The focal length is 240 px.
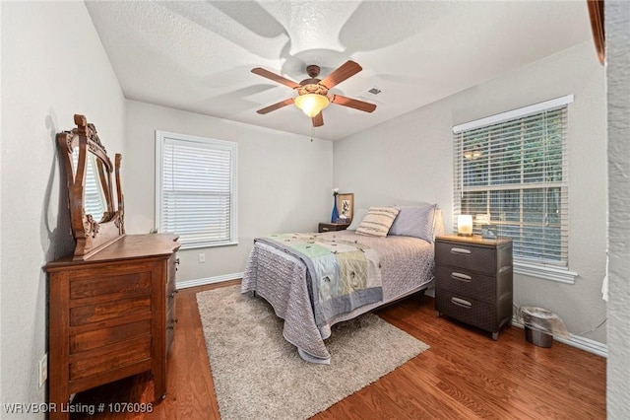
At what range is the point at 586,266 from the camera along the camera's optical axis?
1984 mm

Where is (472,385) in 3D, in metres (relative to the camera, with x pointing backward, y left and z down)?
(-1.58, -1.03, 1.14)

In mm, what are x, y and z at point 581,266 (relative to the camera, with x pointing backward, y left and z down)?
(-2008, -2206, 469)

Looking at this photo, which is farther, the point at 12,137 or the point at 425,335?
the point at 425,335

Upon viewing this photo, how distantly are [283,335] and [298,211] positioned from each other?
8.57 feet

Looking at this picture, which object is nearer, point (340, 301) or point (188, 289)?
point (340, 301)

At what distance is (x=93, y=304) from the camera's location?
125 cm

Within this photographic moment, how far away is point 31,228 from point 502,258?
3132 millimetres

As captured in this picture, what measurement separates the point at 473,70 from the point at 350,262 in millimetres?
2209

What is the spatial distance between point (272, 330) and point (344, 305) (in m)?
0.72

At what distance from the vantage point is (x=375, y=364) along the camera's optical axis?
1.76 metres

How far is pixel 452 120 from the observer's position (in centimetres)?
289

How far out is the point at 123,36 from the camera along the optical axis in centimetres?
192

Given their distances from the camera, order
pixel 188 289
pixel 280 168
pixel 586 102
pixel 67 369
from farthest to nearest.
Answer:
pixel 280 168
pixel 188 289
pixel 586 102
pixel 67 369

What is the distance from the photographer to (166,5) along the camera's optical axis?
5.33 ft

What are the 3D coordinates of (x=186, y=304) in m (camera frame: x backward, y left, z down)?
(-2.79, 1.48, 1.08)

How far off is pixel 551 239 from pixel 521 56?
5.39 ft

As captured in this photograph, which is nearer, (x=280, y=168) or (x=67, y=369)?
(x=67, y=369)

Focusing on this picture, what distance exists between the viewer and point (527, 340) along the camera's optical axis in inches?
81.4

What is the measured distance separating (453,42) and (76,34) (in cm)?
267

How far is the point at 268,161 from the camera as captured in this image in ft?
13.4

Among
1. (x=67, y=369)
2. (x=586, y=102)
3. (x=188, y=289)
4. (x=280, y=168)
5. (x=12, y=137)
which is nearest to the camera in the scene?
(x=12, y=137)

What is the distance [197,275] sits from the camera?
3.45 metres
